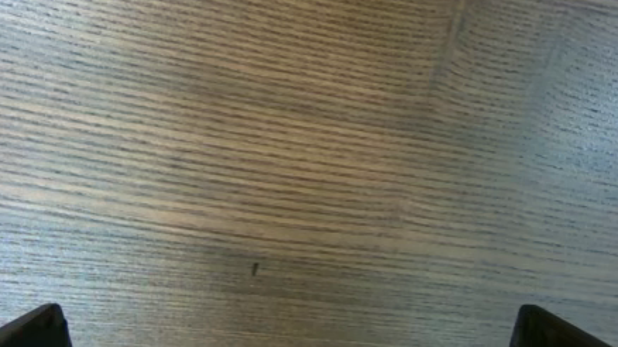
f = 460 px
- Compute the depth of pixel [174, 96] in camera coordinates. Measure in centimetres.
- 13.8 centimetres
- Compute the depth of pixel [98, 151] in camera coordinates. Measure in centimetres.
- 14.1 centimetres
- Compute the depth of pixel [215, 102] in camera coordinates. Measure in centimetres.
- 14.1 centimetres
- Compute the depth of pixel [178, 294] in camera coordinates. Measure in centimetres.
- 16.1 centimetres
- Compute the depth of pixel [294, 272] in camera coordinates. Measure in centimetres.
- 16.4 centimetres
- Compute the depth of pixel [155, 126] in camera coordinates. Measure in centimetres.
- 14.1 centimetres
